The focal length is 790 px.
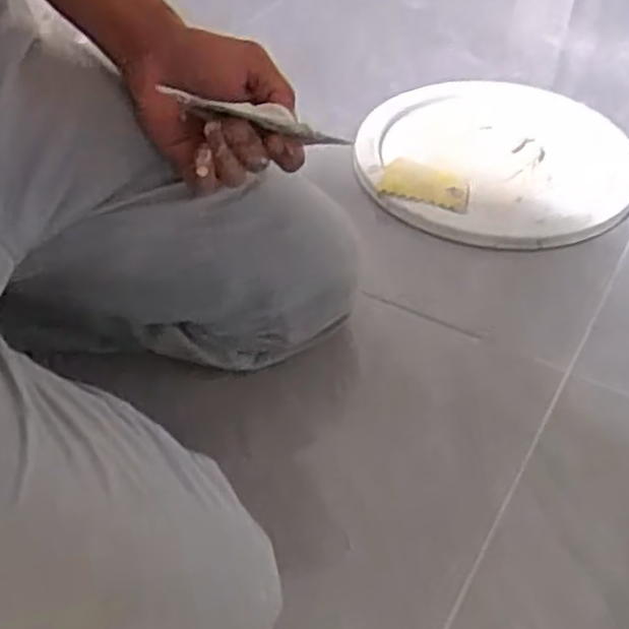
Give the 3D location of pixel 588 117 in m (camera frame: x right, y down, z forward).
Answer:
(0.311, -0.223, 0.884)

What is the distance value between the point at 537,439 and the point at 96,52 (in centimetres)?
42.1

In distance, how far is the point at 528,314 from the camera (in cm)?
69.5

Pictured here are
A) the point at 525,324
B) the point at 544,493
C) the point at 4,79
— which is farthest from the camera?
the point at 525,324

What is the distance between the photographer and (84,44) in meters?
0.525

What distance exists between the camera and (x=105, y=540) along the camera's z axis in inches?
14.86

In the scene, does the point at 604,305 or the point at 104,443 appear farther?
the point at 604,305

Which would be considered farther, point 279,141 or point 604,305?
point 604,305

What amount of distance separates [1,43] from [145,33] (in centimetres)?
8.7

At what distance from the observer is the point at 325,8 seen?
116.3cm

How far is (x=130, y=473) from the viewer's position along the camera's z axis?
1.309ft

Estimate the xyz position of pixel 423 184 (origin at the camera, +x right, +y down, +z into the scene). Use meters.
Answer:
(0.115, -0.138, 0.832)

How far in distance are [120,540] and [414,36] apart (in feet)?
3.071

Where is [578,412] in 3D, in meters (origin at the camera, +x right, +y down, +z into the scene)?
(0.211, 0.078, 0.623)

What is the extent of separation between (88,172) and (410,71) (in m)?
0.650

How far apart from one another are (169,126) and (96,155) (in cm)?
5.1

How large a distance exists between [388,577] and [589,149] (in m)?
0.540

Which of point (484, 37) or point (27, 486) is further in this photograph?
point (484, 37)

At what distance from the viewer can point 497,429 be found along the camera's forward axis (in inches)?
23.99

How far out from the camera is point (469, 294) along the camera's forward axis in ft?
2.326

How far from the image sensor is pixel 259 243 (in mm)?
572

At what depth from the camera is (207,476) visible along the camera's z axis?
1.478 feet

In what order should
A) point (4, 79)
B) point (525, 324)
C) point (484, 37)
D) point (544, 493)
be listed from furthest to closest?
point (484, 37)
point (525, 324)
point (544, 493)
point (4, 79)
